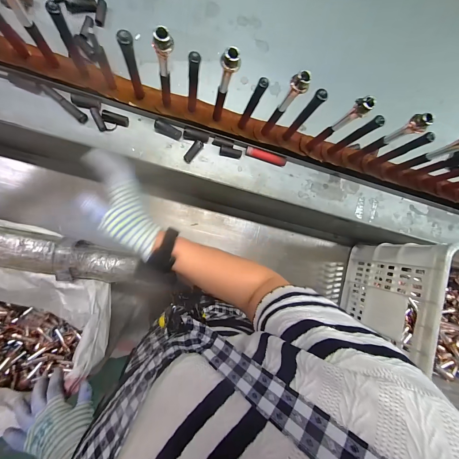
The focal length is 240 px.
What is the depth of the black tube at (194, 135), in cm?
49.9
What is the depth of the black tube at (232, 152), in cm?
51.3
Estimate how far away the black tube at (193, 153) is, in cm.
49.7
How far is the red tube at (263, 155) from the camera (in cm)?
52.5
